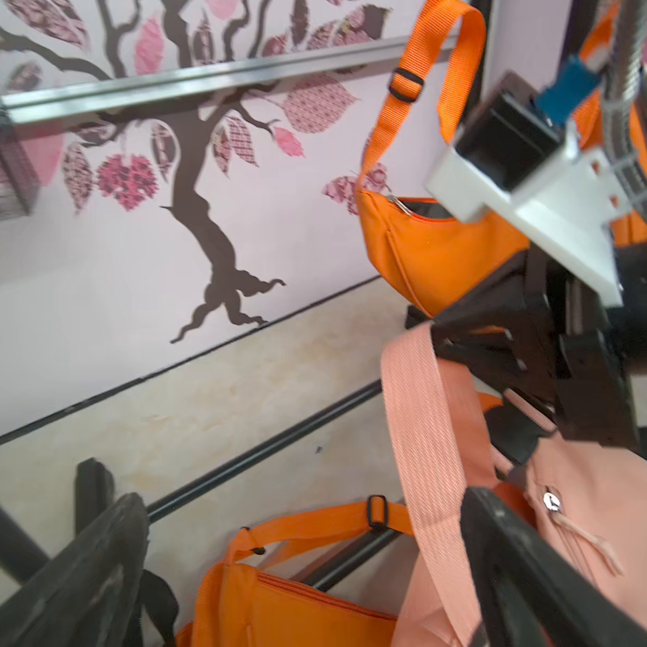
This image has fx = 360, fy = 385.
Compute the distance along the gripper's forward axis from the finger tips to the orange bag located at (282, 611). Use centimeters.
The gripper's remaining advance to be level with the orange bag located at (282, 611) is 10.3 cm.

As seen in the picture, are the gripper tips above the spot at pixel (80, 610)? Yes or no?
Yes.

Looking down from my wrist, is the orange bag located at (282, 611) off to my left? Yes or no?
Yes.

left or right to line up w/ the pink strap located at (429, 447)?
The lateral correction needed for the pink strap located at (429, 447) is to the right.

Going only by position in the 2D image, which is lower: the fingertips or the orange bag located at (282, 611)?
In the 2D image, the orange bag located at (282, 611) appears lower than the fingertips.

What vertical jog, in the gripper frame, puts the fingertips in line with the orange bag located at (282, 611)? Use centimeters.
The gripper's vertical error to the orange bag located at (282, 611), expressed in its own frame, is 26.2 cm down.

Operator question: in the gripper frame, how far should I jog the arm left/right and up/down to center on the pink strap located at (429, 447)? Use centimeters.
To line the gripper up with the pink strap located at (429, 447) in its own frame, it should move 7.7 cm right and 7.6 cm down.

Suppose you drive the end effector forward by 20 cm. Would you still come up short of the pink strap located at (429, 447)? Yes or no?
No.

